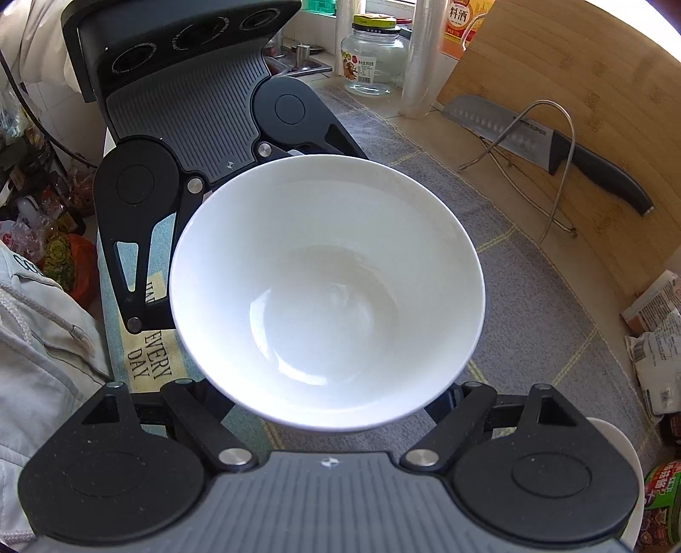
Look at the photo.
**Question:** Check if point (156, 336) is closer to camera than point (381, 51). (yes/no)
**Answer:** Yes.

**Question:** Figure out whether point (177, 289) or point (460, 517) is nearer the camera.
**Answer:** Point (460, 517).

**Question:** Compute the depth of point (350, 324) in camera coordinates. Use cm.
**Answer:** 13.2 cm.

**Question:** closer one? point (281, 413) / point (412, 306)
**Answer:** Point (281, 413).

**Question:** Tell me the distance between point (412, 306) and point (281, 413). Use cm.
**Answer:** 7.1 cm.

